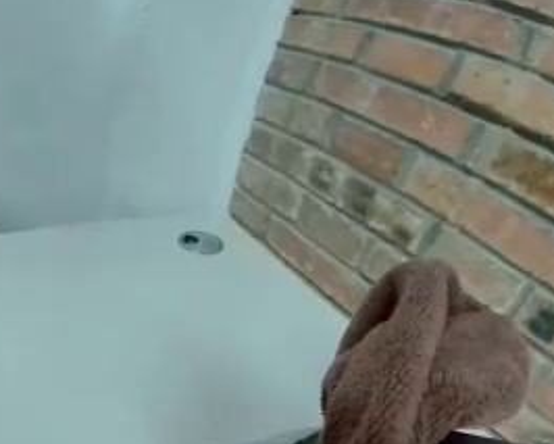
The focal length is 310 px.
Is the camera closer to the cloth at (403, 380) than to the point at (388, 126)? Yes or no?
yes
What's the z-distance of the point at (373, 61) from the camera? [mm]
374 mm
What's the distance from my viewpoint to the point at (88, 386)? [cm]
24.6 cm
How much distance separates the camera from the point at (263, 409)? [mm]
263 mm
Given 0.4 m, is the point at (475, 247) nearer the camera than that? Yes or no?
yes
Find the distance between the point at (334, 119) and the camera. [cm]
42.2 cm
